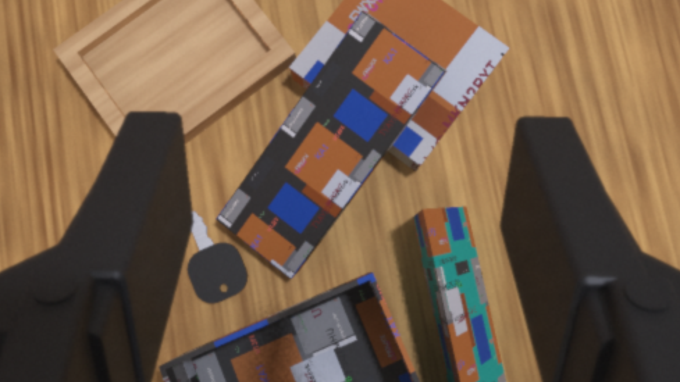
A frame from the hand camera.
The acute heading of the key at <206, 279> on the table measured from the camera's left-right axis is 66 deg.
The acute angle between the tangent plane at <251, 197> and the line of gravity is 72 deg.
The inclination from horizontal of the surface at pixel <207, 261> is 0 deg.
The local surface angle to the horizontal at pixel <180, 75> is 0 deg.
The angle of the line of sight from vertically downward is 6 deg.
